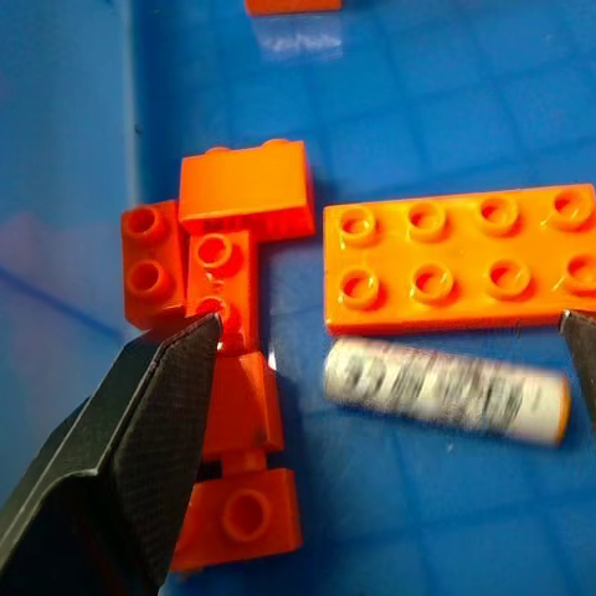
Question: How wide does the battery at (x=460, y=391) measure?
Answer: 1.5 centimeters

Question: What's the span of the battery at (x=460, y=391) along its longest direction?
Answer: 5.0 centimeters

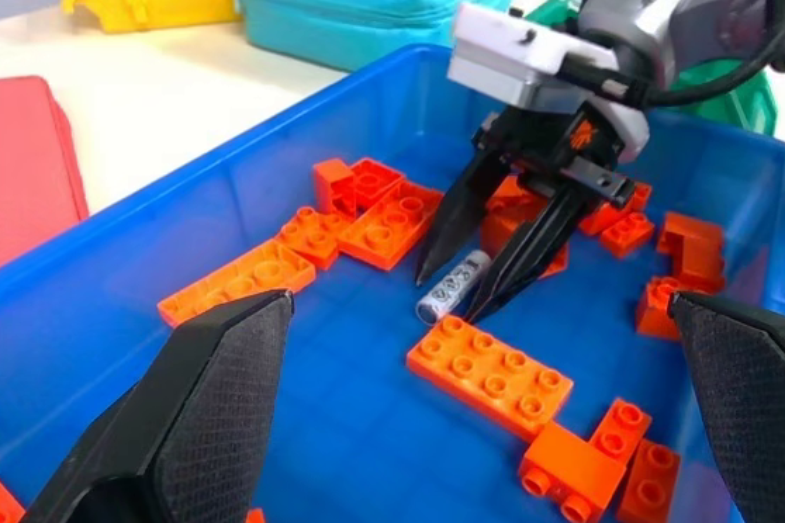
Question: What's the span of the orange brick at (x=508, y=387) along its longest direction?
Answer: 5.9 centimeters

